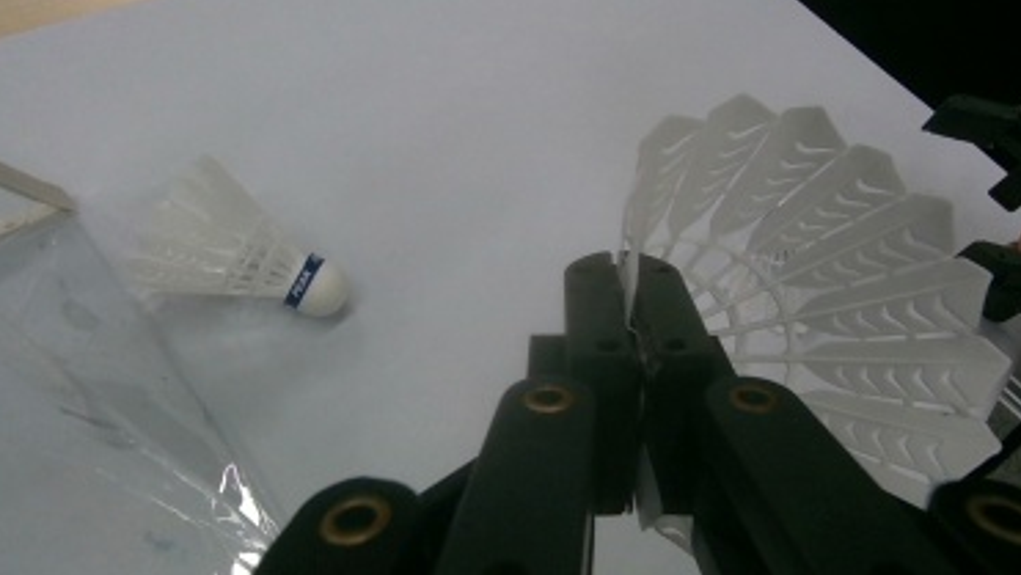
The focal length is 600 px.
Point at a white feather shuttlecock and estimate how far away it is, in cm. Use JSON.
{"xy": [835, 290], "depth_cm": 15.1}
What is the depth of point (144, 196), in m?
0.284
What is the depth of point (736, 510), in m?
0.061
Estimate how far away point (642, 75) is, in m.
0.412
